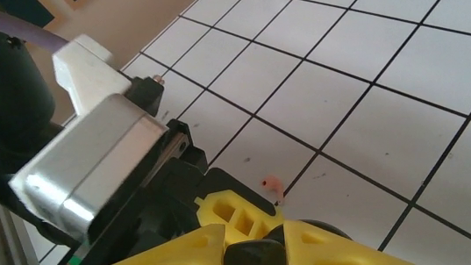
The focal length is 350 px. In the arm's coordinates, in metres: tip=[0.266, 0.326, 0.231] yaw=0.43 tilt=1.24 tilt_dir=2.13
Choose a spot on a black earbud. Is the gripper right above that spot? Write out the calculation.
Black earbud: at (260, 264)
Where the gripper would land: (253, 242)
Error right in the image ≈ 0.002 m
Error up in the image ≈ -0.007 m
Image right, in the arm's axes = (cos(yaw), sin(yaw)) = (cos(0.43), sin(0.43)) = (0.909, 0.417)
Image up, in the arm's axes = (-sin(yaw), cos(yaw)) = (-0.417, 0.909)
Move = error right · image right + error up · image up = 0.002 · (0.909, 0.417) + (-0.007) · (-0.417, 0.909) = (0.005, -0.006) m
Target = tip + move = (0.266, 0.326) + (0.005, -0.006) = (0.271, 0.320) m
Length of the move = √(0.005² + (-0.006)²) = 0.008 m
Lined up (within 0.02 m)? 0.008 < 0.02, so yes
